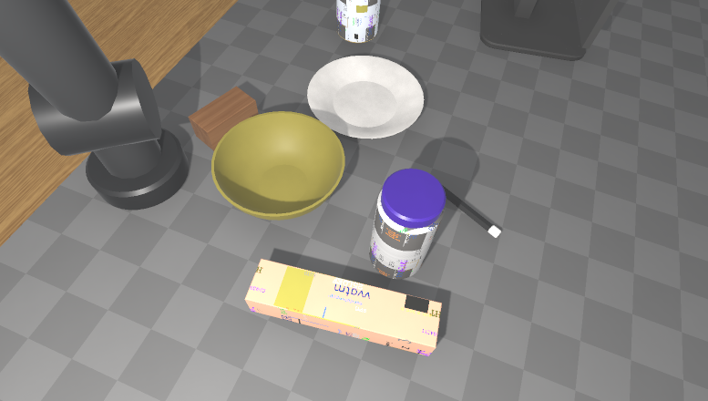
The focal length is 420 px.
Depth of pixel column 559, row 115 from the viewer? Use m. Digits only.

0.601

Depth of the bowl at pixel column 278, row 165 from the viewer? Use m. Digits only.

0.527

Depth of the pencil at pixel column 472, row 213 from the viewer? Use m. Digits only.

0.494

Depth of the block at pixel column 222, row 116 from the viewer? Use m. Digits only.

0.522

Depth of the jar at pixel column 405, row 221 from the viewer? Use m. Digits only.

0.352

